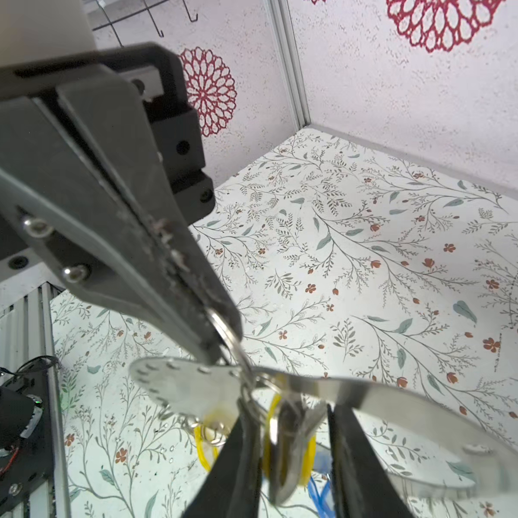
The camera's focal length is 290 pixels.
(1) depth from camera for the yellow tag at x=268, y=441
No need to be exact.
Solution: The camera is 83 millimetres from the yellow tag at x=268, y=441.
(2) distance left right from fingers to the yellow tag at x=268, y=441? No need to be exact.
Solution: Just about 8 millimetres left.
